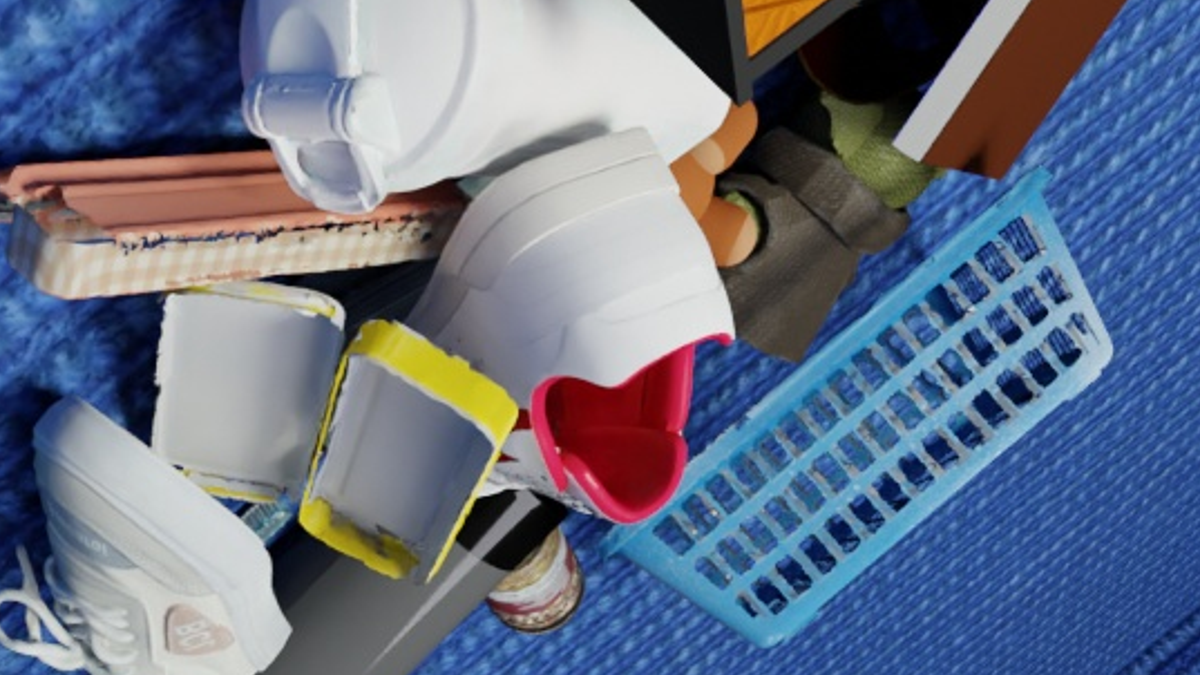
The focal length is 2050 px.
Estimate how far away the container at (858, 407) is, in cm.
104.4
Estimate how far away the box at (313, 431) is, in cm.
75.8
